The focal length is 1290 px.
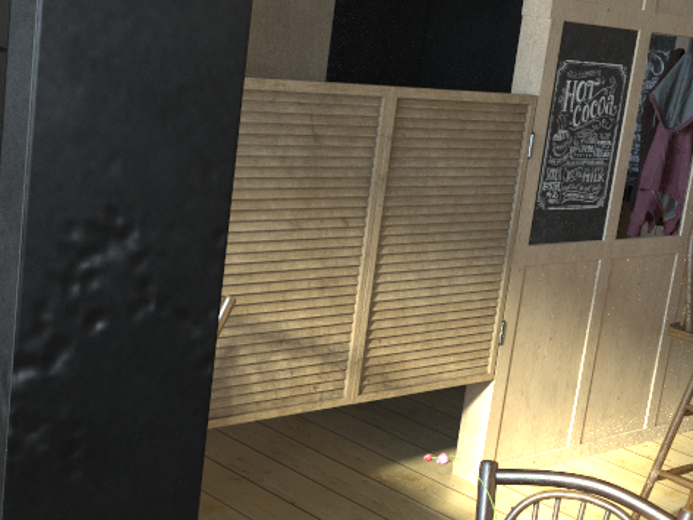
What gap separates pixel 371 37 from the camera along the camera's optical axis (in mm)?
5832

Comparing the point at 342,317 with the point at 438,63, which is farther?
the point at 438,63

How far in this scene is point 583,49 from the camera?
444 cm

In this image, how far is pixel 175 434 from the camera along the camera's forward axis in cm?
29

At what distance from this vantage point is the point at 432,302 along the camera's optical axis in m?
4.21

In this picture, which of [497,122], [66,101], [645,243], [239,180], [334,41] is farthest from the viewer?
[334,41]

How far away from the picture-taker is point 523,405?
4.69 metres

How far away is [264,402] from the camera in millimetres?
3807

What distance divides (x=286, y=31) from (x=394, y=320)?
53.8 inches

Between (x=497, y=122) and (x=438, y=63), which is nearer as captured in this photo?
(x=497, y=122)

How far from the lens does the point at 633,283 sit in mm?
4998

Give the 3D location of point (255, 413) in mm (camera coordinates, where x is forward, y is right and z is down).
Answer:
(3771, -265, 451)

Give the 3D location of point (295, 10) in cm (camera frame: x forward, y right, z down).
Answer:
(490, -20, -94)

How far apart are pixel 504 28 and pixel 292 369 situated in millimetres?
2454

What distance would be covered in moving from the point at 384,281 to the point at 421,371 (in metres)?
0.39

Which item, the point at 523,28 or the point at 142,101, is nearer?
the point at 142,101

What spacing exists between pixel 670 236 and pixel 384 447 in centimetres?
140

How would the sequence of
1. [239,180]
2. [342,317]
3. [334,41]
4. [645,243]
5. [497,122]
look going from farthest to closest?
[334,41] → [645,243] → [497,122] → [342,317] → [239,180]

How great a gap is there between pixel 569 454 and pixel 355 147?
1777mm

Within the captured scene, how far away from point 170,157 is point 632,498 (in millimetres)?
1938

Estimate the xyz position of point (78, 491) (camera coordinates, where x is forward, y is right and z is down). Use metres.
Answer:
(0.27, -0.06, 0.05)

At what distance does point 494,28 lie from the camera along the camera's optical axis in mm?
5756

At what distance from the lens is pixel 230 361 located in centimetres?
368
